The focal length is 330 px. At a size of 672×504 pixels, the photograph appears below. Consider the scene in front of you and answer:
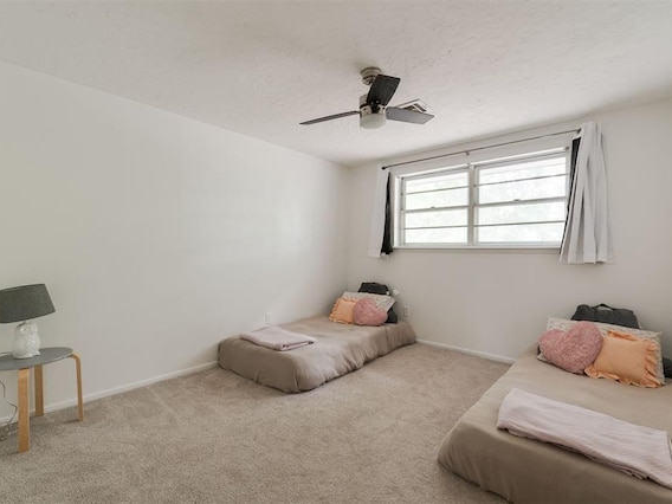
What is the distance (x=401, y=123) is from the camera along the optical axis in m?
3.22

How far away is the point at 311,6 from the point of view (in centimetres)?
170

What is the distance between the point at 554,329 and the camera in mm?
2846

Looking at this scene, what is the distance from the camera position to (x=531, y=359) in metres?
2.76

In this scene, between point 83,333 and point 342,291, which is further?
point 342,291

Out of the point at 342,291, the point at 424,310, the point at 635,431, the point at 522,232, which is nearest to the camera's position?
the point at 635,431

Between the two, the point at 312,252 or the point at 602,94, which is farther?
the point at 312,252

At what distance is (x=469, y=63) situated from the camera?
2191 mm

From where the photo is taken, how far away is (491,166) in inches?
146

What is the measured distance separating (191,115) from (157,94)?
43 cm

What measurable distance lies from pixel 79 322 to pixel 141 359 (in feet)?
1.92

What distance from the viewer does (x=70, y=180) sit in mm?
2513

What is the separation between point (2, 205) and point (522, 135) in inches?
176

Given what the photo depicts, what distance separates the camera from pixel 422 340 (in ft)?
13.7

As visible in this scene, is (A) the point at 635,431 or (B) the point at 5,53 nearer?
(A) the point at 635,431

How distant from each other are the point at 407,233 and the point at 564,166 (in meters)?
1.92

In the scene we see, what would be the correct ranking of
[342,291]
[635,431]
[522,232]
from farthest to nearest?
[342,291] > [522,232] > [635,431]

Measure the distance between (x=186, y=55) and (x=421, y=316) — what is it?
142 inches

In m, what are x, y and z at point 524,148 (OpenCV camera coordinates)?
(1.97, -1.08, 3.40)

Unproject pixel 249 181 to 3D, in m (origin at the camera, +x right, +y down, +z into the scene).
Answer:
(-0.98, -0.79, 3.70)

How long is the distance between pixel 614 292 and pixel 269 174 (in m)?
3.68

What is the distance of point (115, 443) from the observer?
81.2 inches

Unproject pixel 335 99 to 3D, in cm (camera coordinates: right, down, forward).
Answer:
(0, -126, 272)
